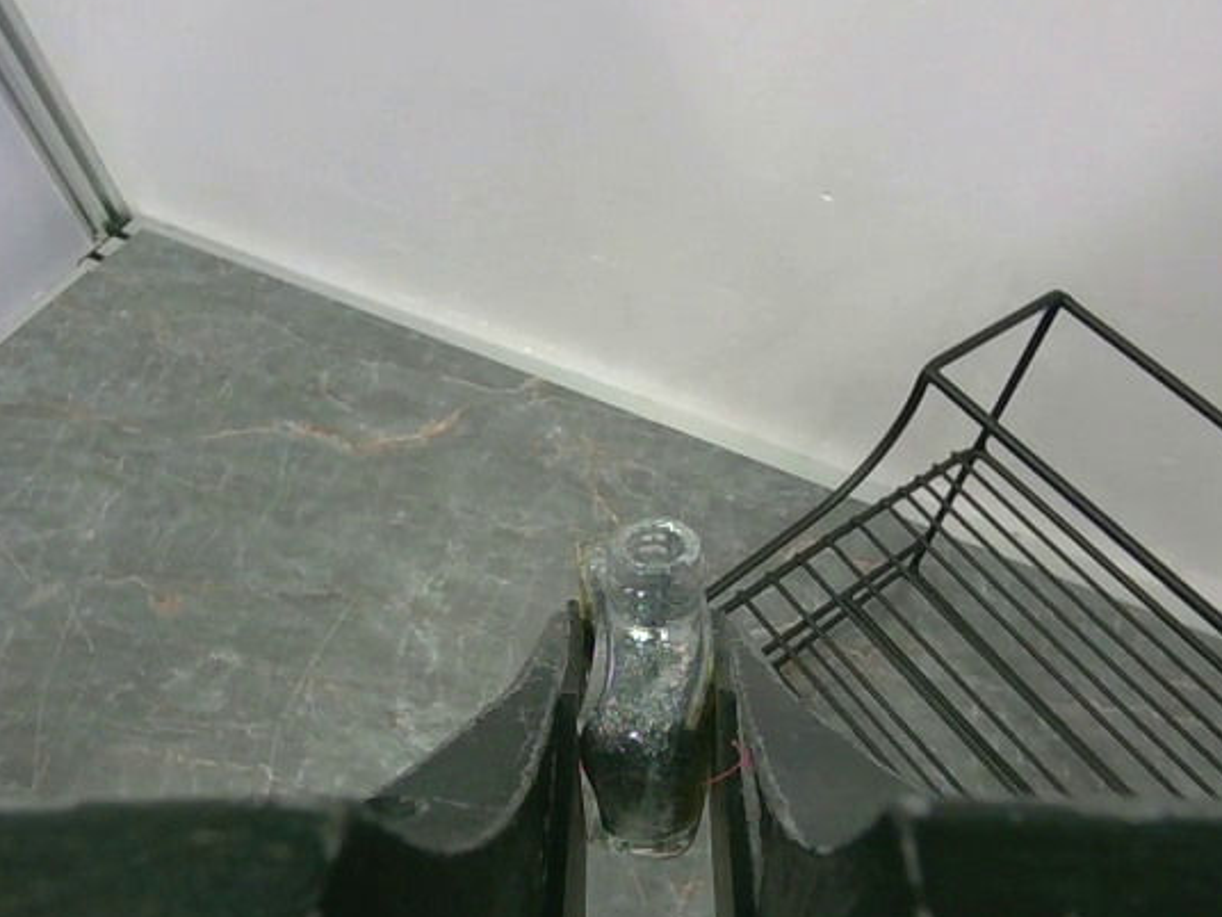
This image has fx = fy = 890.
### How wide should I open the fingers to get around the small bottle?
Around 1.6 cm

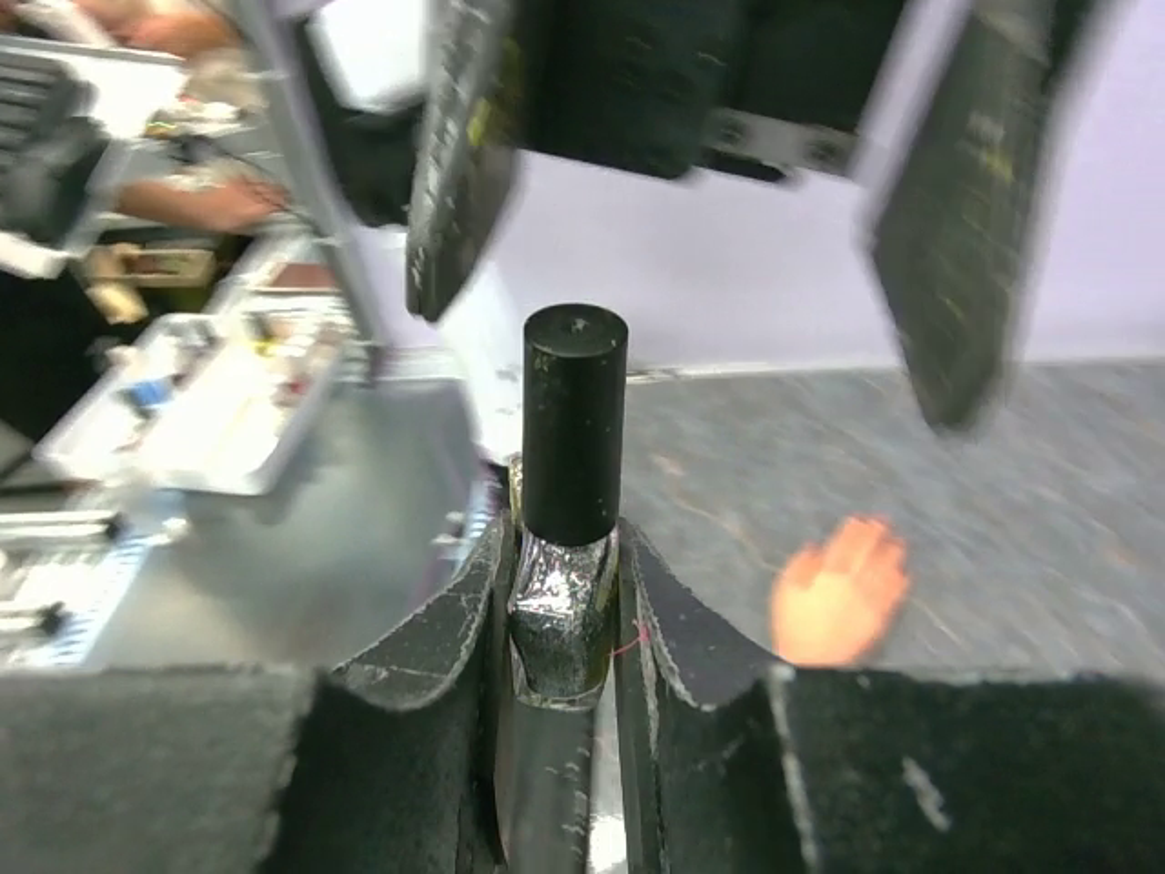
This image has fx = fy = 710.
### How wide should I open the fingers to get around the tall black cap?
Around 1.4 cm

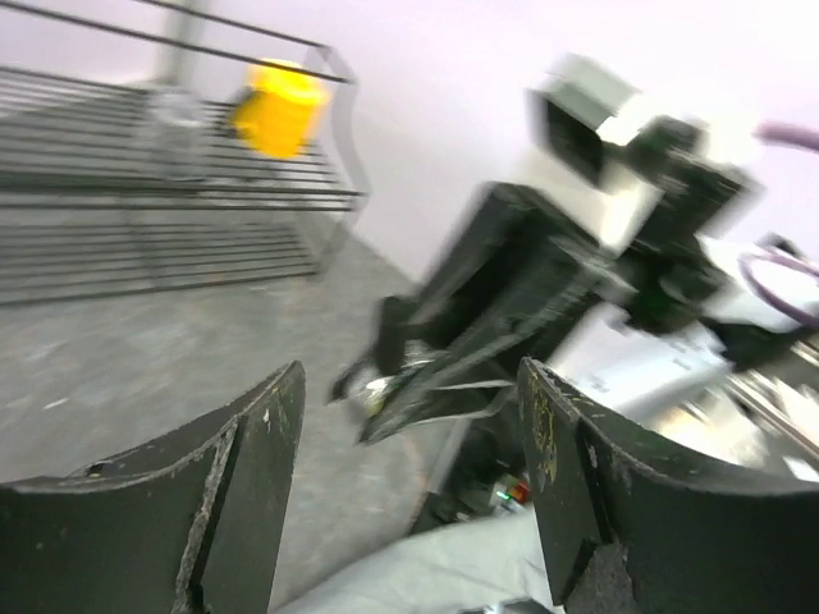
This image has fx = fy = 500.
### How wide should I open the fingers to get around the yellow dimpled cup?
Around 8.4 cm

